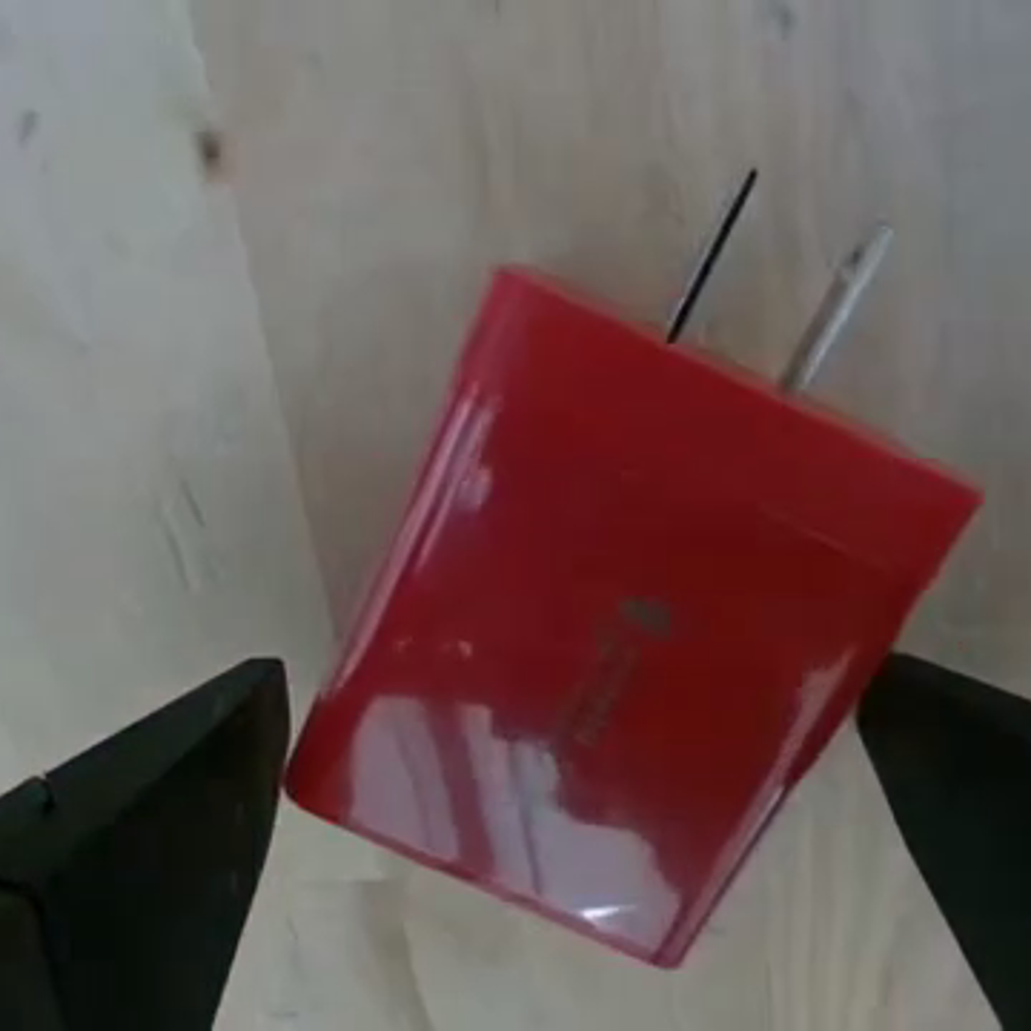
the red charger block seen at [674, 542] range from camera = 3.4 inches
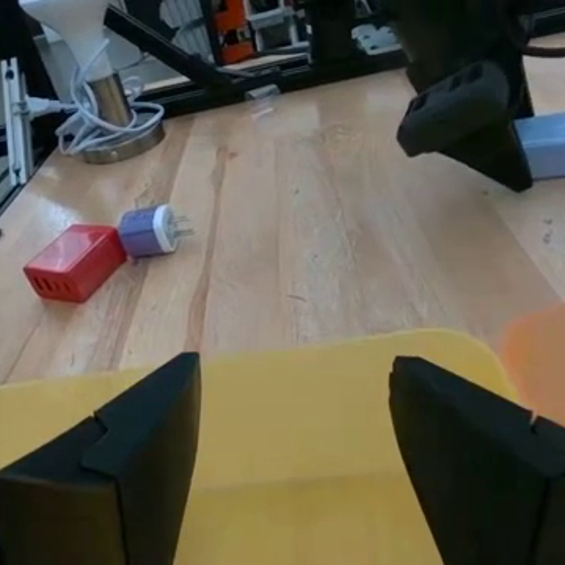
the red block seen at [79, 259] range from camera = 13.2 inches
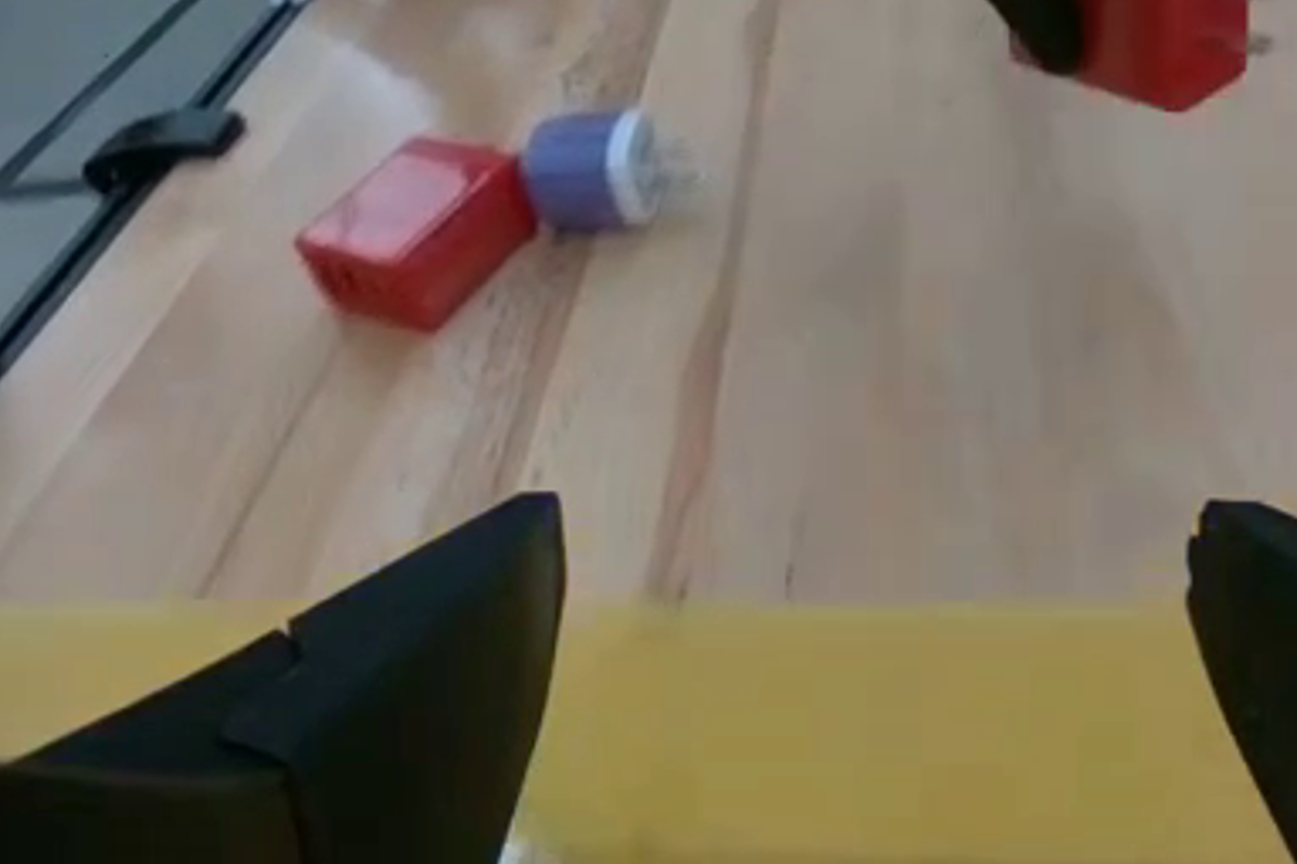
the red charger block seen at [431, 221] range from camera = 12.2 inches
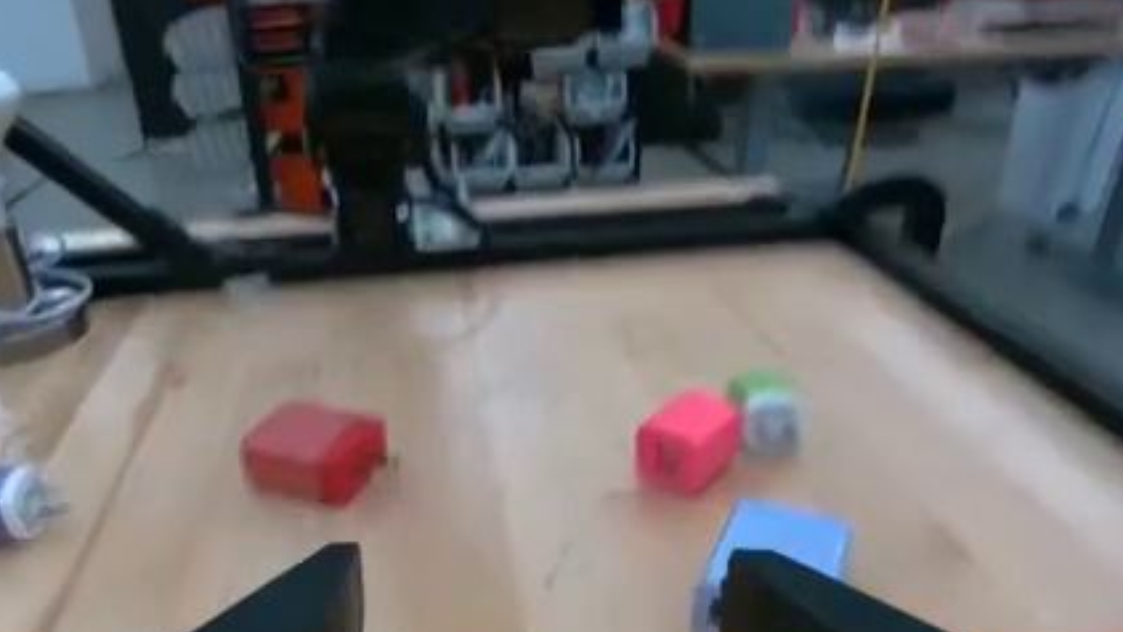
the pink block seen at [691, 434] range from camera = 15.0 inches
